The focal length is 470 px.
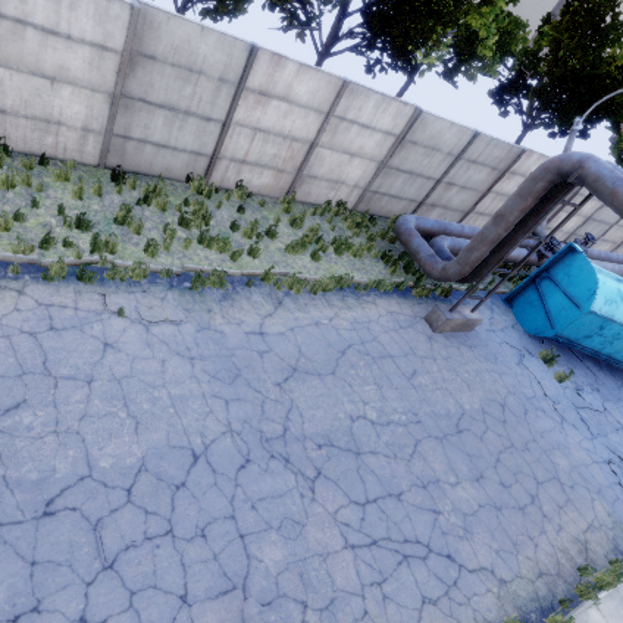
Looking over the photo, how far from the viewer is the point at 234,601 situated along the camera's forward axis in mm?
5941

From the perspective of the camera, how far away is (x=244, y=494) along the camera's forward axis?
286 inches

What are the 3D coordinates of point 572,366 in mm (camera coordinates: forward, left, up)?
(16961, -8641, -1981)

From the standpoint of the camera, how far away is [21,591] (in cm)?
483

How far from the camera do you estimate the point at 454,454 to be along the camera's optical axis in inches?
419

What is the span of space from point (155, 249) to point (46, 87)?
13.2ft

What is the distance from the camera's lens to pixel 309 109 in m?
13.6

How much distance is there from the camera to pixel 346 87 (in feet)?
44.6

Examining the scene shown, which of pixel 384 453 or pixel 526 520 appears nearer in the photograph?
pixel 384 453

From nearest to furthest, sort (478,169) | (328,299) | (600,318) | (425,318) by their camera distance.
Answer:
1. (328,299)
2. (425,318)
3. (600,318)
4. (478,169)

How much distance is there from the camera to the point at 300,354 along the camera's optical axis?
10.5 meters

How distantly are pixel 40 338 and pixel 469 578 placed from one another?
8614 millimetres

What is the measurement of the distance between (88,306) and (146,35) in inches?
238

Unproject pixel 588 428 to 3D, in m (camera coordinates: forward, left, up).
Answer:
(14.45, -7.91, -3.48)

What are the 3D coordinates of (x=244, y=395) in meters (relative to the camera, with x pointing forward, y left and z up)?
(8.78, 1.30, -1.64)

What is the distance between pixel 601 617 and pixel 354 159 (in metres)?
13.2

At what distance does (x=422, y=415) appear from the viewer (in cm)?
1108

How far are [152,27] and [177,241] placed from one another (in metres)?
4.39

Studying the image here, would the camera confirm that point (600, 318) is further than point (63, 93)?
Yes

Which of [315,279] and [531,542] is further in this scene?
[315,279]

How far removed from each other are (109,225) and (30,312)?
11.0ft

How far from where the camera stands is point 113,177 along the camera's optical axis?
11.6 meters

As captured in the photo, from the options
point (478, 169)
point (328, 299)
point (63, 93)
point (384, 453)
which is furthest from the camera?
point (478, 169)
